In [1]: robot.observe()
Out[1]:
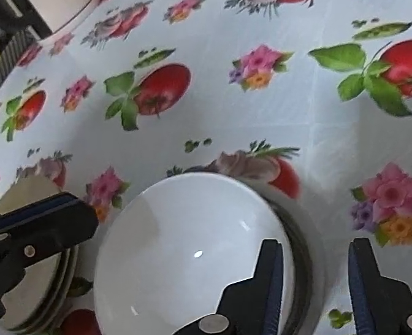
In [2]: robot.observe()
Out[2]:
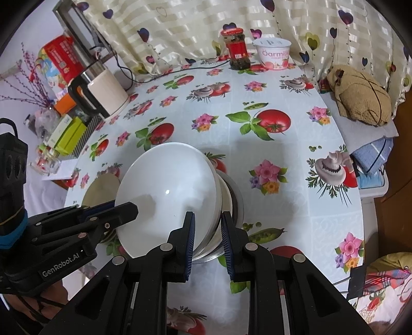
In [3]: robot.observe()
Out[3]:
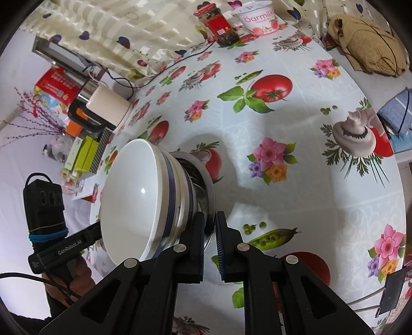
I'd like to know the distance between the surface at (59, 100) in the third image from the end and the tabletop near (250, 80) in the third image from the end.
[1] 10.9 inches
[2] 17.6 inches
1
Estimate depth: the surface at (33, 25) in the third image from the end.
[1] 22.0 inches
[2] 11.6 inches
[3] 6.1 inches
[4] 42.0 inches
1
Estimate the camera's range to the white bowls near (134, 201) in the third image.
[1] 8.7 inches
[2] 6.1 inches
2
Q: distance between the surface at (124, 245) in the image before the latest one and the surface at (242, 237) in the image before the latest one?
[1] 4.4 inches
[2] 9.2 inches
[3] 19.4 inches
1
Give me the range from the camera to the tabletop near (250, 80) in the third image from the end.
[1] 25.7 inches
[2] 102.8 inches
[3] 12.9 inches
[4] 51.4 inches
3
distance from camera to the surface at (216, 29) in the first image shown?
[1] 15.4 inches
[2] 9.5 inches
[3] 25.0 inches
1
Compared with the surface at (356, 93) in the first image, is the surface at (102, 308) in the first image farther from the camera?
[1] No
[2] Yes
1
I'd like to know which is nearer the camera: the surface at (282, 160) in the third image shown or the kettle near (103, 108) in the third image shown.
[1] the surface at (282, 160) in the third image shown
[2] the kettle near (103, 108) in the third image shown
1
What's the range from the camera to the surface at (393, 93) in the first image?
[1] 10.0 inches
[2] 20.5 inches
1
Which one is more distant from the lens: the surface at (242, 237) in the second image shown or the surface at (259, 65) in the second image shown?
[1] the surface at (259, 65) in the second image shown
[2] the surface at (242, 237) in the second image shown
1
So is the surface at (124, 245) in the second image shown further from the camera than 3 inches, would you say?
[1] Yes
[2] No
1
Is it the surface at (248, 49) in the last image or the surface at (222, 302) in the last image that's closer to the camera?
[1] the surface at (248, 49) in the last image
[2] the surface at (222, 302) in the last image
2
